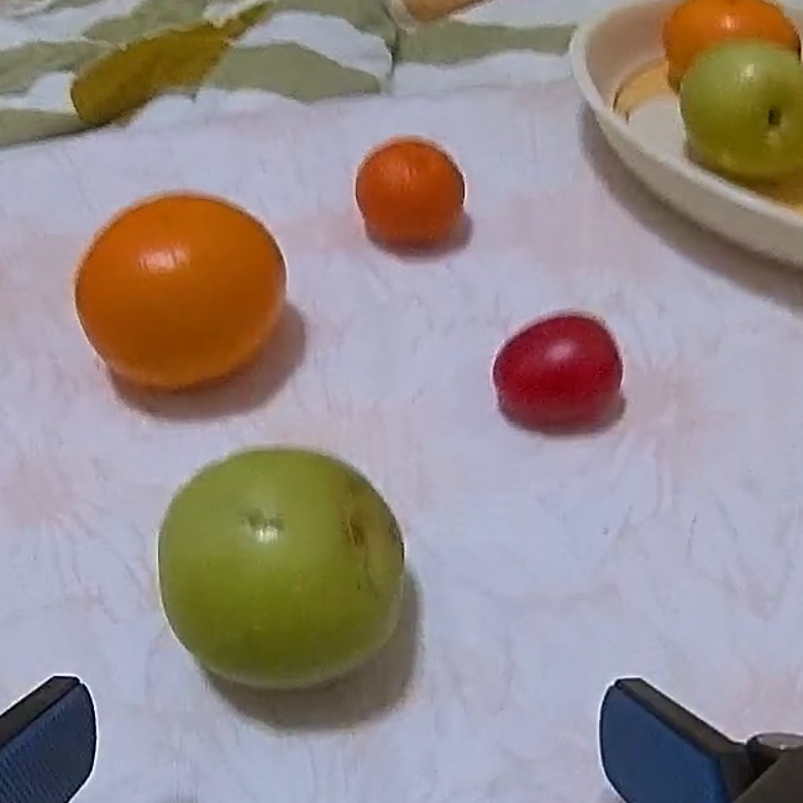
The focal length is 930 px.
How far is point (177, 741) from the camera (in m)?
0.20
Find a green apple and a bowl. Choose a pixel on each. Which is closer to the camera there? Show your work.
Green apple: pixel (278, 545), depth ≈ 17.9 cm
Bowl: pixel (622, 43), depth ≈ 35.1 cm
Compare the depths: 17.9 < 35.1
Closer: green apple
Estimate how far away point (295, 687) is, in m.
0.19
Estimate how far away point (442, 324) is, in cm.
28.1
